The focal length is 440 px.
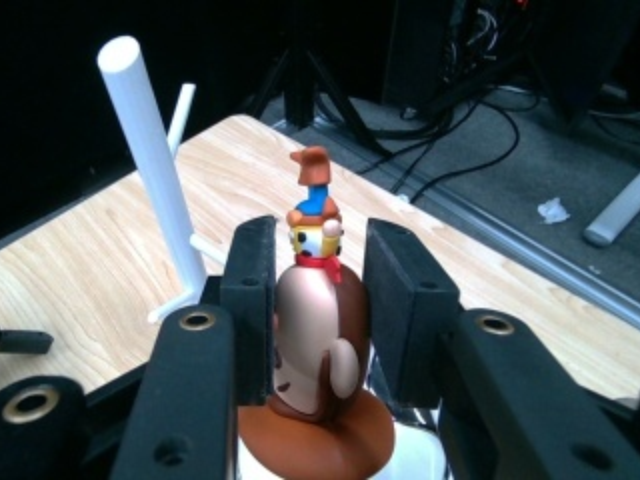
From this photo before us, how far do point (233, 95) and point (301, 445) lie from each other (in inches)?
55.19

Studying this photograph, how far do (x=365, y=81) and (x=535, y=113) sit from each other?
0.649m

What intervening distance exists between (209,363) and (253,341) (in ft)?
0.062

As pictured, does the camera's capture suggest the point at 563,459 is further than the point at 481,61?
No

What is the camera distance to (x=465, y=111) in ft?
5.523

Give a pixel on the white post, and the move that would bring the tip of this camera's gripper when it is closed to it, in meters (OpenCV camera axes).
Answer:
(151,159), offset (-0.088, -0.051, 0.106)

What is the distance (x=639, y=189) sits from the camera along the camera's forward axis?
135.6 cm

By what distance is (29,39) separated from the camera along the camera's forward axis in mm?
813

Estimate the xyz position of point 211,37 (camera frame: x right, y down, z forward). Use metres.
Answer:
(-0.303, -0.564, 1.181)

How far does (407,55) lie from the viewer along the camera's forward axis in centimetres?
142.2

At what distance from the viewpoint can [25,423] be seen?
0.052 metres

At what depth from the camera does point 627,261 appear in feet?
4.030

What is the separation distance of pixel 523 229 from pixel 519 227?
12mm

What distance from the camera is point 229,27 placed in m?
1.213

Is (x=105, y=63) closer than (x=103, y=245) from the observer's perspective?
Yes

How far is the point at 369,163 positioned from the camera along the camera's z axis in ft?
4.824

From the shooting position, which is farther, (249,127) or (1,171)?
(1,171)

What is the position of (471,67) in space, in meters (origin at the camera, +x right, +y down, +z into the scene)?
(0.556, -0.642, 1.657)
